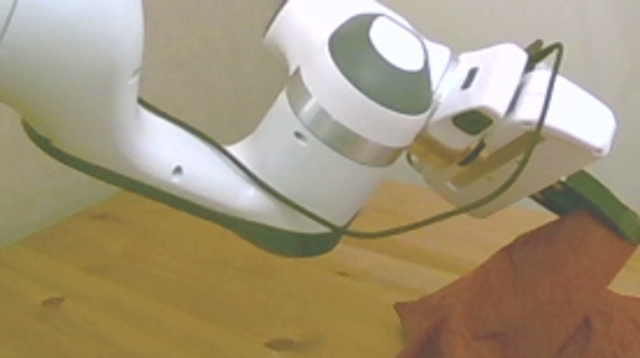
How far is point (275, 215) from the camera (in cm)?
62.3
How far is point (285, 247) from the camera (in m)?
0.633
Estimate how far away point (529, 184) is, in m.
0.731
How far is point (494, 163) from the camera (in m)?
0.734
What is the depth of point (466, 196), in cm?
78.8
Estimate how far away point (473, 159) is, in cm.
71.2
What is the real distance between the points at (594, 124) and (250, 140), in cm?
24.7
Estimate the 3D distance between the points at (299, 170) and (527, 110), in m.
0.169
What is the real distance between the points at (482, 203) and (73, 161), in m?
0.371
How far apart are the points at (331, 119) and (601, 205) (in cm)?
26.4
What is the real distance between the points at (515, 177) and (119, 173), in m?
0.321
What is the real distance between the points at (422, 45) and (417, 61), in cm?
2.6
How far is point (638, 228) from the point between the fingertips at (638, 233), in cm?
1.1
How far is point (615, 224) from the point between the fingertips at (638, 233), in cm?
3.1
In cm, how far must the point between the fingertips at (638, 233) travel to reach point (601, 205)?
5.1
